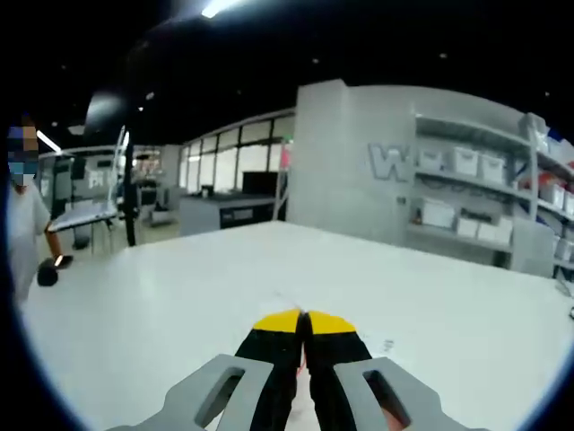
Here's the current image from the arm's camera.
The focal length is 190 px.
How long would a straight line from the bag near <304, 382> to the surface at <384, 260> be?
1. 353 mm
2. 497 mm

2.

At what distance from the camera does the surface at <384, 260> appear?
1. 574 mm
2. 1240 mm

1.

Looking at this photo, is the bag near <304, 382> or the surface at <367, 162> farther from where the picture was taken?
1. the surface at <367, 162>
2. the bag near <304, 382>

1.

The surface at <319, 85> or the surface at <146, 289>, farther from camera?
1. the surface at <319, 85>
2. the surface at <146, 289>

1.

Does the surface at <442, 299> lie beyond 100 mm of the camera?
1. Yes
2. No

1.

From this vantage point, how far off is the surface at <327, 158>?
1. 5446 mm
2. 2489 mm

2.

